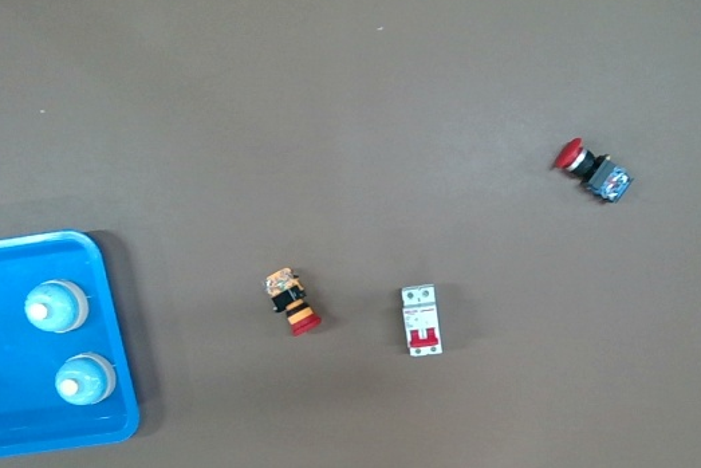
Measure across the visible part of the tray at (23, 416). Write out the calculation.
True size ~ 26.1 cm
Edges: (33, 235), (60, 448)
Size in the image = sqrt((60 - 33)**2 + (448 - 235)**2) = 215 px
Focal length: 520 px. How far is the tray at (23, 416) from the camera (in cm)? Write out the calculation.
Depth = focal length * true size / size in the image = 520 * 26.1 / 215 = 63.1 cm
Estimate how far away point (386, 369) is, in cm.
63.9
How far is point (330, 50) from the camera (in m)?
0.58
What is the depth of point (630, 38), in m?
0.56
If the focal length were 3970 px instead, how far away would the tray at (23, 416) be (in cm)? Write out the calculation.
Depth = focal length * true size / size in the image = 3970 * 26.1 / 215 = 481.9 cm
